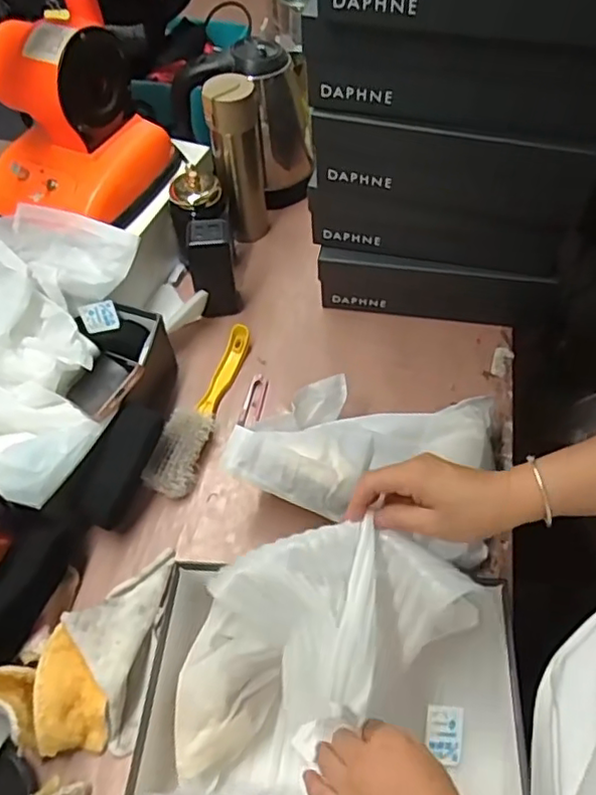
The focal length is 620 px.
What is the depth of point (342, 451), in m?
0.62
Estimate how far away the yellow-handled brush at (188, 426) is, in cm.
74.2
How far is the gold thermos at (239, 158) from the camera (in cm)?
86.4
